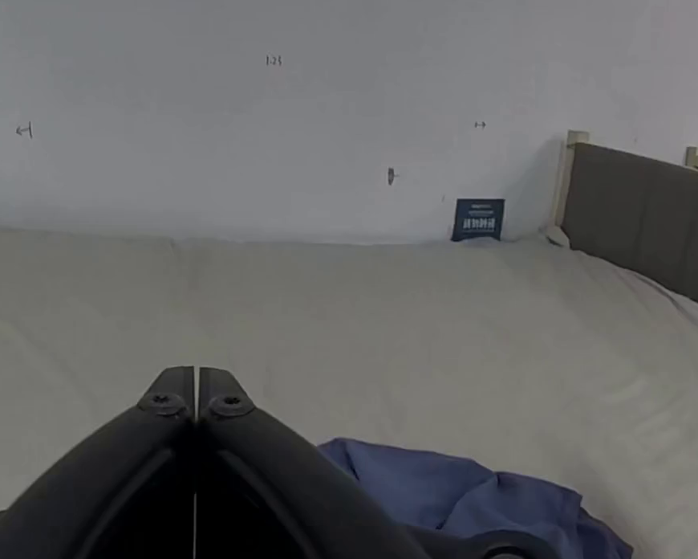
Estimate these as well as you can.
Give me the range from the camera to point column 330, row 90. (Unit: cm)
108.8cm

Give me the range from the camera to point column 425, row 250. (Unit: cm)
120.3cm

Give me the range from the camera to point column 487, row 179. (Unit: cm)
133.4cm

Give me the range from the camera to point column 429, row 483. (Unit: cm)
48.9cm

